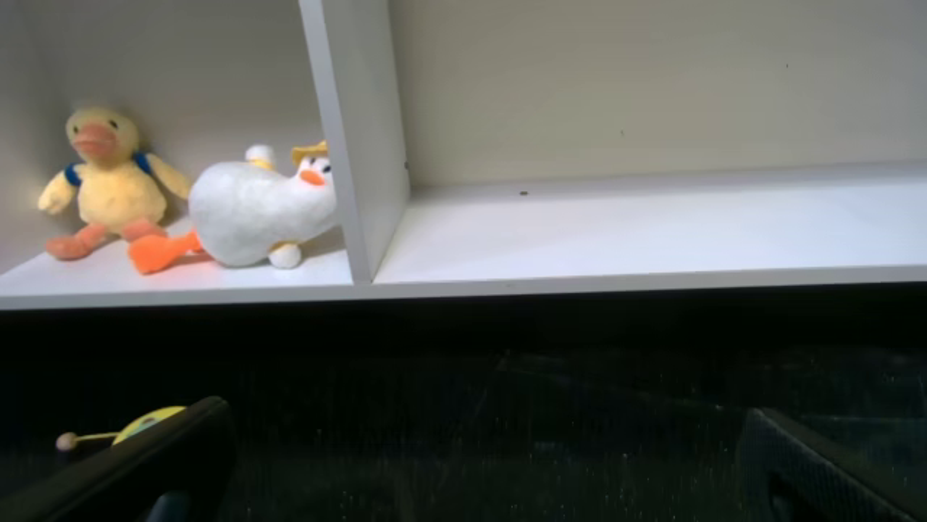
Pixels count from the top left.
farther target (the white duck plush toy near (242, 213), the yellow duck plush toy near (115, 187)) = yellow duck plush toy
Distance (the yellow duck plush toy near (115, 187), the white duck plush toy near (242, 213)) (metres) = 0.170
